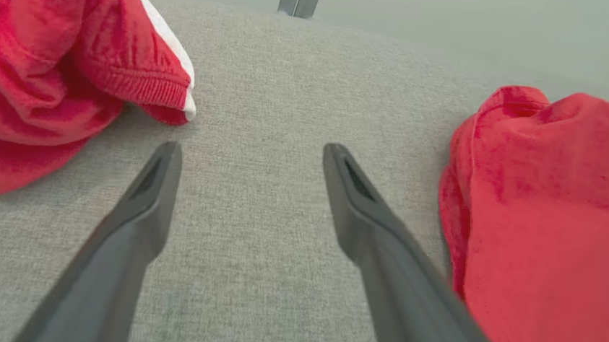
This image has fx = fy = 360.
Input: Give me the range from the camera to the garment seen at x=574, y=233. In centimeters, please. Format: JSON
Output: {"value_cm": 24.6}
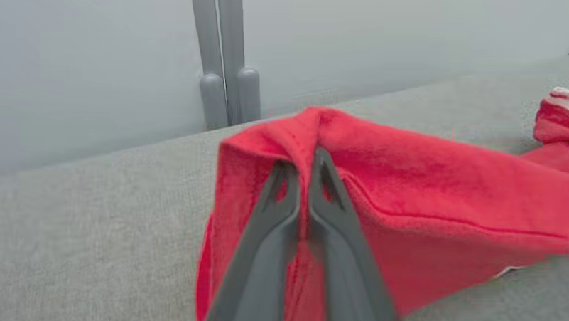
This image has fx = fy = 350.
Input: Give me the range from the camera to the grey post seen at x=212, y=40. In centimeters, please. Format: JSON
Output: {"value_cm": 55.0}
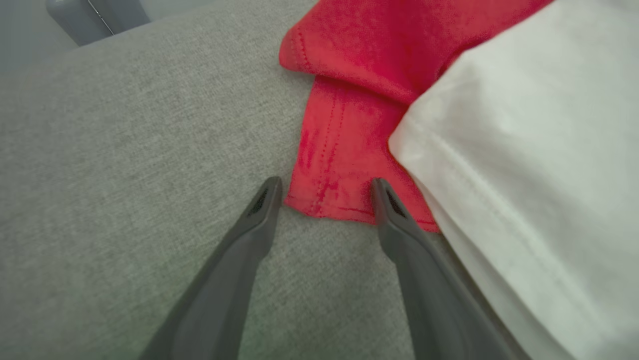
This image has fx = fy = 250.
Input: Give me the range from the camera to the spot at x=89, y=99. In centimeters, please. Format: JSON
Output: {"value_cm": 11.3}
